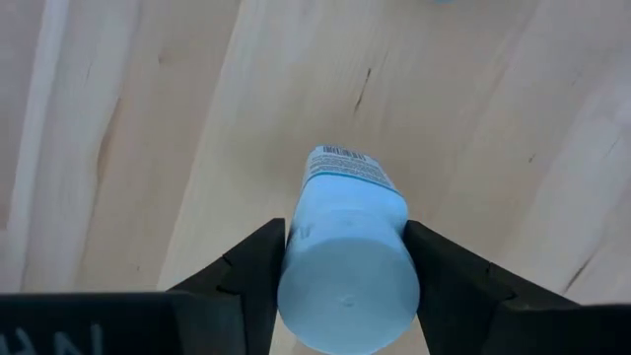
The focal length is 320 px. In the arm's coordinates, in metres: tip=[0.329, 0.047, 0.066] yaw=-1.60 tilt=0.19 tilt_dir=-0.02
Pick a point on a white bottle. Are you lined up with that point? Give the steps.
White bottle: at (349, 291)
Where the gripper would land: (347, 236)
Gap right in the image ≈ -0.002 m
Gap up in the image ≈ -0.007 m
Image right, in the arm's axes = (cos(yaw), sin(yaw)) = (cos(-1.60), sin(-1.60)) = (-0.029, -1.000)
Image up, in the arm's axes = (-sin(yaw), cos(yaw)) = (1.000, -0.029)
Move = gap right × image right + gap up × image up = -0.002 × (-0.029, -1.000) + (-0.007) × (1.000, -0.029) = (-0.007, 0.002) m
Target = tip + move = (0.329, 0.047) + (-0.007, 0.002) = (0.322, 0.049) m
Distance to move = √((-0.007)² + 0.002²) = 0.007 m
Lined up (within 0.02 m)? 0.007 < 0.02, so yes
